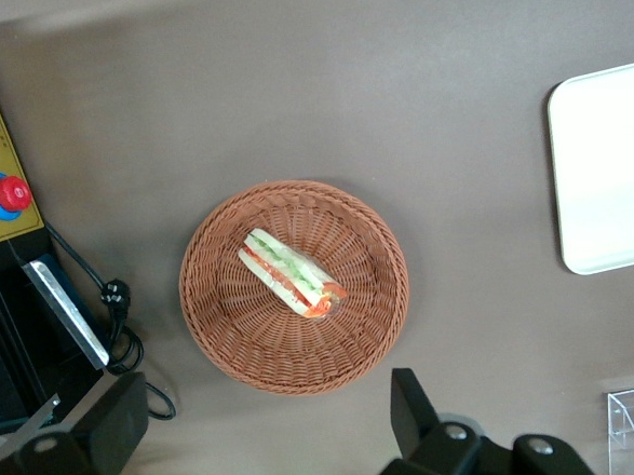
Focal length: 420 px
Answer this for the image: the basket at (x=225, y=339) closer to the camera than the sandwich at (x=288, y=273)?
no
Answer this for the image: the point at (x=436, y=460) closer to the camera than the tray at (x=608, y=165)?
yes
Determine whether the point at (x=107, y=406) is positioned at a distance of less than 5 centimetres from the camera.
no
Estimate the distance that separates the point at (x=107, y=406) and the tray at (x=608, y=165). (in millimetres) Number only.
628
